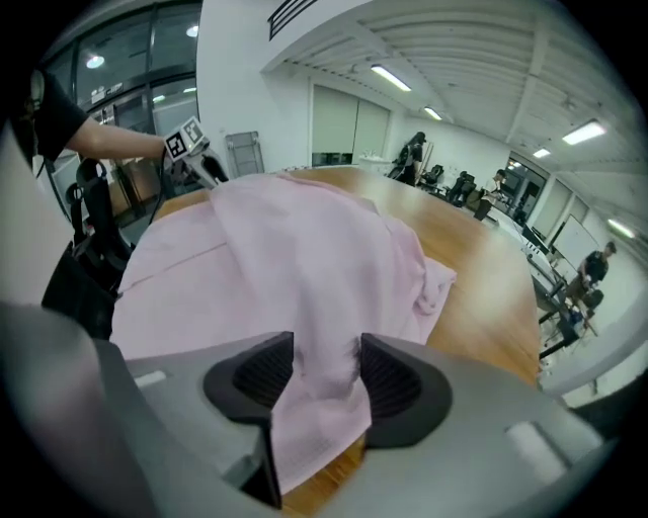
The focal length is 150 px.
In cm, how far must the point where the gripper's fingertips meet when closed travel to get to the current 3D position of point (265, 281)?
9.6

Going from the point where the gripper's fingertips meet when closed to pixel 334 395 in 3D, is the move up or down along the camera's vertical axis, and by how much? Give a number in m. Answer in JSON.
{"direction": "down", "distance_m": 0.058}

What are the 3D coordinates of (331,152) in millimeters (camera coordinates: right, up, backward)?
(190, 3149, -3933)

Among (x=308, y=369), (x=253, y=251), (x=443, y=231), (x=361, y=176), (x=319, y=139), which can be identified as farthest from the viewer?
(x=319, y=139)

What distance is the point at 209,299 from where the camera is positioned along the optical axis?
157 millimetres

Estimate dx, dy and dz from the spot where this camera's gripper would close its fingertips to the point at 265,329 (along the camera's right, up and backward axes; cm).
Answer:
(-5.3, -1.8, -3.5)

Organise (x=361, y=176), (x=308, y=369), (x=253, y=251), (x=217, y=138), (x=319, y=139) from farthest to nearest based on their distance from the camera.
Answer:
(x=319, y=139) > (x=217, y=138) > (x=361, y=176) > (x=253, y=251) > (x=308, y=369)

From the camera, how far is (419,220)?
364 millimetres

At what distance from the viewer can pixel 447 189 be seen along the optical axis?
3016 millimetres

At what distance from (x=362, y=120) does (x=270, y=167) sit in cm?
344.4

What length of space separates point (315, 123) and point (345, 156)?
150.8 centimetres

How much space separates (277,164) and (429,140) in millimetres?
5616

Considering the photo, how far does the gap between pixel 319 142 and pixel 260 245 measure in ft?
15.008

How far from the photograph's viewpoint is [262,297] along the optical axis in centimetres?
16.4

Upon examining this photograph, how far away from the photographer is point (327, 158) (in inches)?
157.87

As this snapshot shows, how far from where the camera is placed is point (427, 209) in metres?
0.430

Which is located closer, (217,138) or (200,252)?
(200,252)

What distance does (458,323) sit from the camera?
157 millimetres

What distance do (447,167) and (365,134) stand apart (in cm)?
323.0

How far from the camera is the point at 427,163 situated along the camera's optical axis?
4715 millimetres

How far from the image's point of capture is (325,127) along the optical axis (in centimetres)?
333.8

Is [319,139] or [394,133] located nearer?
[319,139]

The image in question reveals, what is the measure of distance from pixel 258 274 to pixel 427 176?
21.837 ft

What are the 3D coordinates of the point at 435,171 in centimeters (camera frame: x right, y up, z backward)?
(412.1, 328.4, -447.6)

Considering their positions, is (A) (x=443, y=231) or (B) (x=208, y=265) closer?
(B) (x=208, y=265)

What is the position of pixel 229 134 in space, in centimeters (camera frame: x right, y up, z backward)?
(-183.8, 241.4, -214.4)

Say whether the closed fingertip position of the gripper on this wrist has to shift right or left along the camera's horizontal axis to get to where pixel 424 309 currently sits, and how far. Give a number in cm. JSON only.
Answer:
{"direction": "right", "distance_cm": 12.7}
